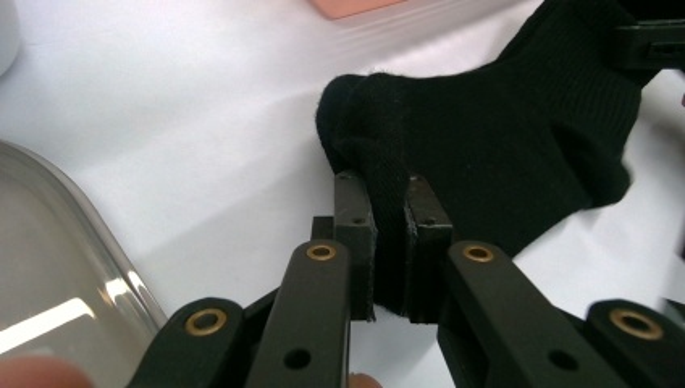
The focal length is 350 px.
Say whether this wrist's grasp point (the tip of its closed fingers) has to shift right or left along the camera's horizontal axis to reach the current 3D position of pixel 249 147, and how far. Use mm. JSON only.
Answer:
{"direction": "left", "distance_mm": 44}

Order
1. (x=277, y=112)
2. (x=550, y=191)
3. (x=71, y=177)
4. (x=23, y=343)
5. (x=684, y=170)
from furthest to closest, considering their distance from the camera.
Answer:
(x=684, y=170), (x=550, y=191), (x=277, y=112), (x=71, y=177), (x=23, y=343)

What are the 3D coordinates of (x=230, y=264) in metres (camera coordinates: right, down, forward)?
(-0.034, 0.022, 0.107)

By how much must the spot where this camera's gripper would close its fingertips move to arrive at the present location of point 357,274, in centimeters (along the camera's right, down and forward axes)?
(-0.6, 1.6, -3.2)

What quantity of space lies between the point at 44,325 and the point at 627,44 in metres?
0.298

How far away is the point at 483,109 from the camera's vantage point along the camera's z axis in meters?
0.175

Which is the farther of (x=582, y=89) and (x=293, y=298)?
(x=582, y=89)

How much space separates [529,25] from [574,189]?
0.112 m

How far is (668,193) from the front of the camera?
0.732 feet

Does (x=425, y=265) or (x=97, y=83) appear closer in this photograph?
(x=425, y=265)

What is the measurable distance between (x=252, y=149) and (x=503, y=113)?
0.128 m

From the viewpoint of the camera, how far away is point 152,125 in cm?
11.8

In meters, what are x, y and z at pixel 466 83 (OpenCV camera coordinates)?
(0.063, -0.056, 0.178)

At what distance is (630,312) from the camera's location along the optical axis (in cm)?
5.8

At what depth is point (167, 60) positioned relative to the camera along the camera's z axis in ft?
0.433

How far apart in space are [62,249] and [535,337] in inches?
4.30

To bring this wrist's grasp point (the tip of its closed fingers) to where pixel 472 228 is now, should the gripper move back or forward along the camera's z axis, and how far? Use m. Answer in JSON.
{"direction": "forward", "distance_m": 0.026}

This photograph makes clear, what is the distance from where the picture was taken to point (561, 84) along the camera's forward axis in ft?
0.653

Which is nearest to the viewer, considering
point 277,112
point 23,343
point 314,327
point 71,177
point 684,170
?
point 314,327

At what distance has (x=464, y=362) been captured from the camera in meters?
0.068

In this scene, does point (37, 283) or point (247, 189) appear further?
point (247, 189)

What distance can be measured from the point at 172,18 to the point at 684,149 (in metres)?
0.347

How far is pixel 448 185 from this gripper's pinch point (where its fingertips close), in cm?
4.7

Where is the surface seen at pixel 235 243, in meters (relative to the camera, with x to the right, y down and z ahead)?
(-0.034, 0.016, 0.111)

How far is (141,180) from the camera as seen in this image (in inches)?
4.29

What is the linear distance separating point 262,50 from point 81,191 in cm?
9.0

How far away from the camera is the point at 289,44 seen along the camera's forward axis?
0.525 ft
